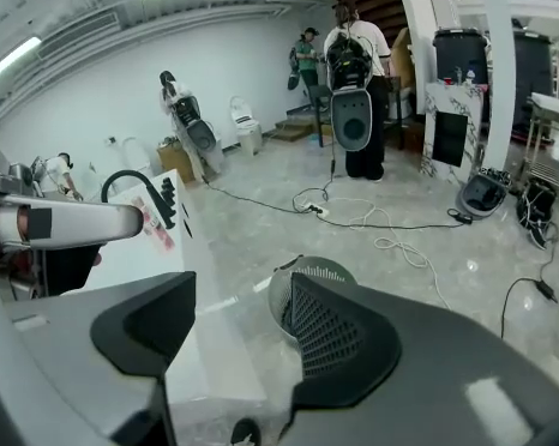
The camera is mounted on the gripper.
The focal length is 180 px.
estimated depth of the basket located at [282, 296] - 77 centimeters
estimated depth of the spot at pixel [95, 160] - 197 centimeters
estimated depth of the spot at pixel [257, 160] - 255 centimeters
estimated depth of the spot at pixel [112, 131] - 192 centimeters
